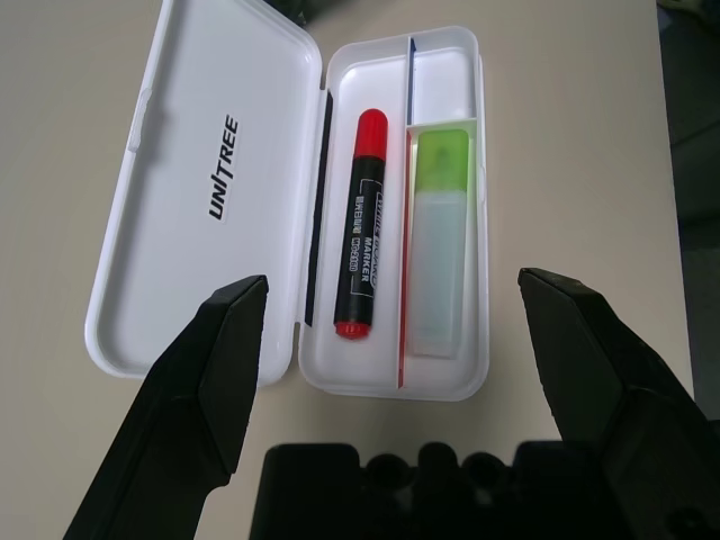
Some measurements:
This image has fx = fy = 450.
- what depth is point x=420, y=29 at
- I'd say 26.0 centimetres.
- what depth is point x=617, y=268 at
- I'd say 19.2 centimetres.
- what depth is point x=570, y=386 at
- I'd say 9.2 centimetres.
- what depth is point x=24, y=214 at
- I'd say 30.4 centimetres.
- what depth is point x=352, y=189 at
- I'd say 22.6 centimetres.
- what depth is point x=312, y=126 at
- I'd say 24.6 centimetres.
